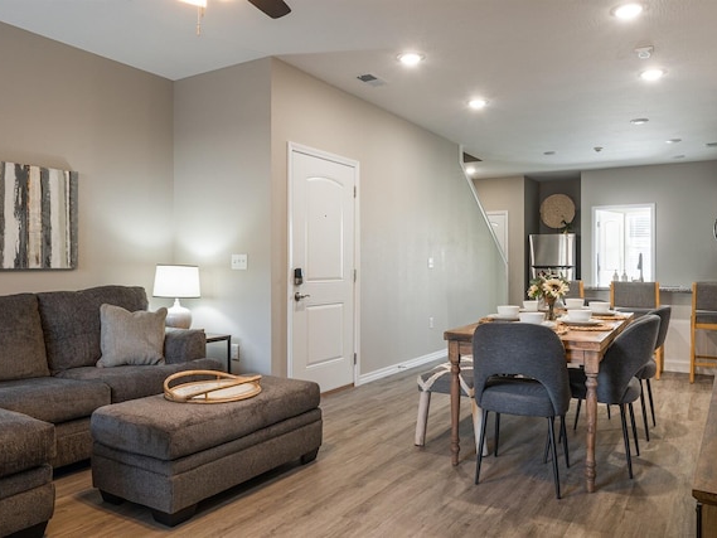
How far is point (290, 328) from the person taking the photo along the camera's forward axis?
14.8 feet

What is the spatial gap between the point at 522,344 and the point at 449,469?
2.97 feet

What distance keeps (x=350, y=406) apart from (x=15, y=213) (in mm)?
2784

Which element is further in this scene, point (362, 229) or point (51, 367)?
point (362, 229)

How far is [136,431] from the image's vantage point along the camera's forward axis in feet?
8.20

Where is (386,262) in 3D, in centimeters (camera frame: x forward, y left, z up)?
(574, -28, 6)

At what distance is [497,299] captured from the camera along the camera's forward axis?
8766mm

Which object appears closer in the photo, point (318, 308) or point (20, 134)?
point (20, 134)

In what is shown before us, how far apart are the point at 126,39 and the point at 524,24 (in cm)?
276

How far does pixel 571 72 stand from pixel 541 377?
9.57 ft

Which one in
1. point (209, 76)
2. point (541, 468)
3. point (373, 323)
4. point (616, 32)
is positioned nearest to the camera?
point (541, 468)

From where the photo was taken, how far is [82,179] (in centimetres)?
428

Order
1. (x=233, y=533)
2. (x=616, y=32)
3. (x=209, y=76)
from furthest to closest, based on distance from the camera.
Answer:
(x=209, y=76) > (x=616, y=32) > (x=233, y=533)

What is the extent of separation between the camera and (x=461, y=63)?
174 inches

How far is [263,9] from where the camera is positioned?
2594 mm

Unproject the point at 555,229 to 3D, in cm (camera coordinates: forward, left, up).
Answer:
(1070, -373, 74)

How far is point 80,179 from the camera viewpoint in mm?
4253

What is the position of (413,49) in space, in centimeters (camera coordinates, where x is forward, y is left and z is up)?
(413, -41, 160)

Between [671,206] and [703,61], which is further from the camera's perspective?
[671,206]

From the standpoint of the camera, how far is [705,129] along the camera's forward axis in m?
6.52

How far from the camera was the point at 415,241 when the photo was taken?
247 inches

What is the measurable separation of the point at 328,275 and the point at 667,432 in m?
2.82

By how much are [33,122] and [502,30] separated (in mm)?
3284
